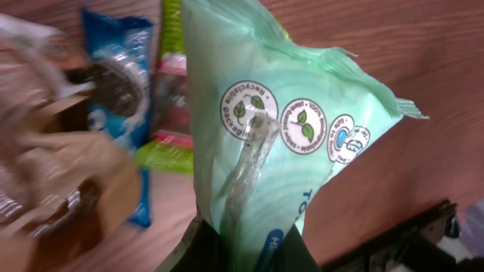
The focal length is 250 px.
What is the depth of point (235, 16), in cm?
7.4
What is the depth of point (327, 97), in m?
0.07
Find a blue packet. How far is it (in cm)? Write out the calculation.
Position in the image: (118, 37)
Endpoints: (113, 141), (117, 19)
Span in the image = √((117 - 113)² + (141 - 19)²) = 122 px
Real span ≈ 9.7 cm
Distance = focal length · real span / span in the image = 250 · 9.7 / 122 = 19.9 cm
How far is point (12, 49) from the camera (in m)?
0.16
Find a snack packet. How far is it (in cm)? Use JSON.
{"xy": [291, 110], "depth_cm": 6.9}
